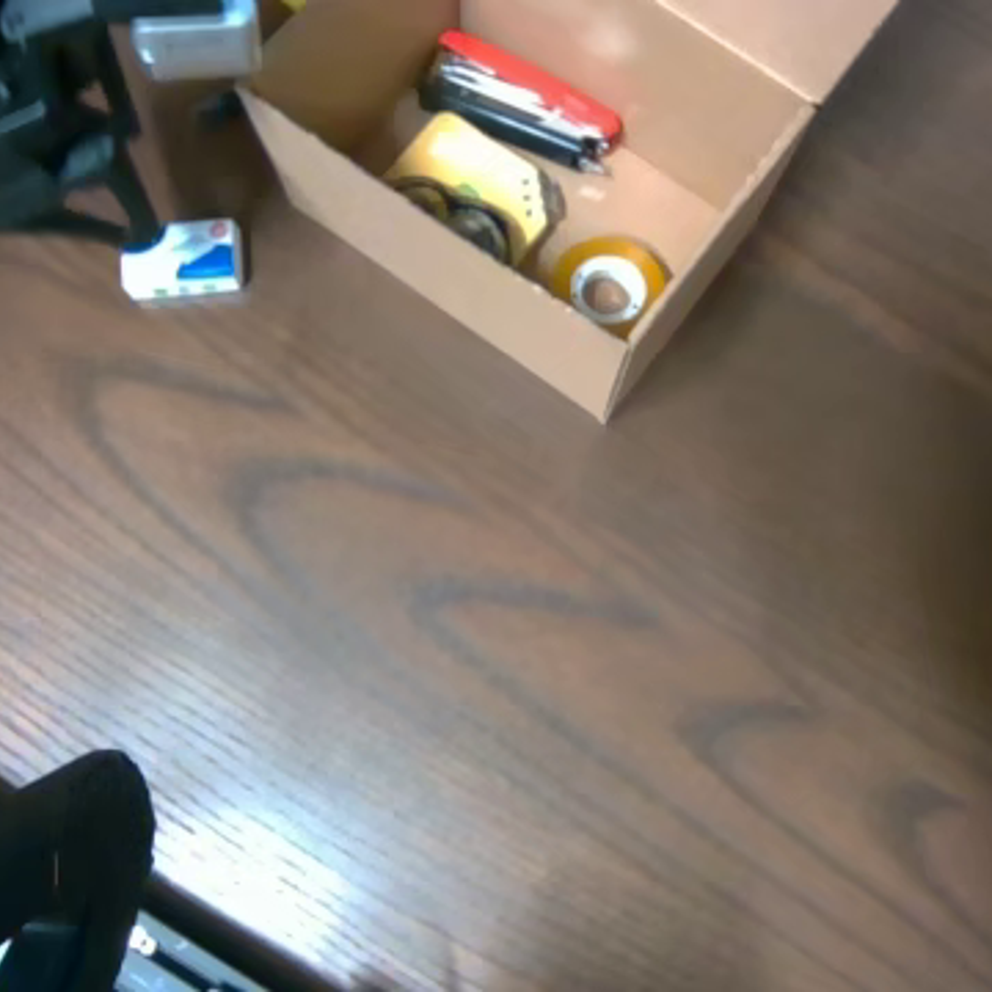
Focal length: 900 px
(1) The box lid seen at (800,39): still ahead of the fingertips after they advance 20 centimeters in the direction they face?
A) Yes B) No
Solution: A)
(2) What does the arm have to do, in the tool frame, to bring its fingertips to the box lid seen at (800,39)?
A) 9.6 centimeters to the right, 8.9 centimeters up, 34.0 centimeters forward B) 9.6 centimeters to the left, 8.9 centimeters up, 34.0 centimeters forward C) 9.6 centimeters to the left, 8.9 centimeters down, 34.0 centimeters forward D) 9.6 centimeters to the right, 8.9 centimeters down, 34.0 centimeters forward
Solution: A)
